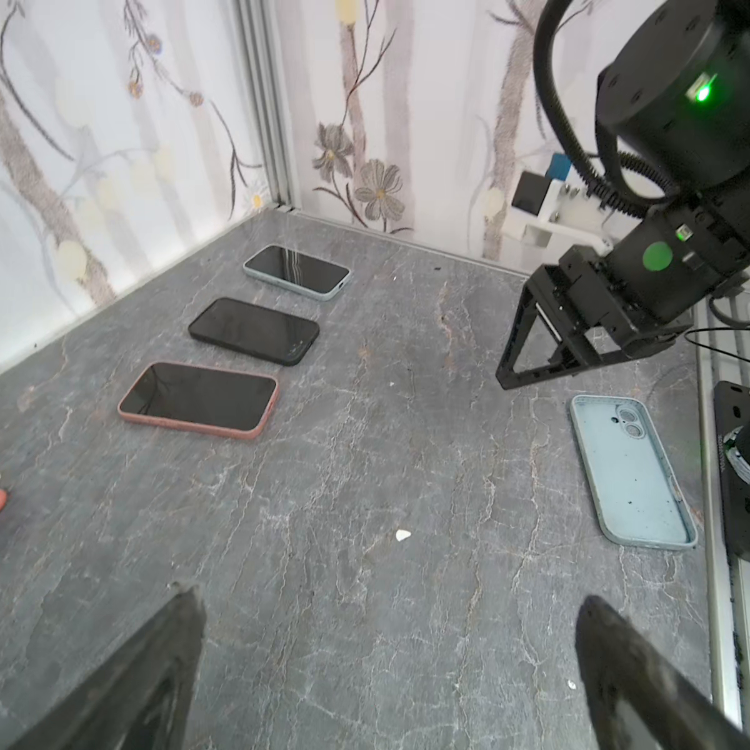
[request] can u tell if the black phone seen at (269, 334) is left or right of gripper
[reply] Left.
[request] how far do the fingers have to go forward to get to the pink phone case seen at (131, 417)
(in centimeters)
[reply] Approximately 29.4 cm.
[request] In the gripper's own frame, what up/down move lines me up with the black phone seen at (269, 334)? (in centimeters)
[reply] Down: 10.3 cm.
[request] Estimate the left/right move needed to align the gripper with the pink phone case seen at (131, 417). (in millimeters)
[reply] Left: 252 mm.
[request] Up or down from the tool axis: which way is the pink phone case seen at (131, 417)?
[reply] Down.
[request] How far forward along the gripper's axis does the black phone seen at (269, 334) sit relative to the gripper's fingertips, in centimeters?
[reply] Approximately 41.0 cm.
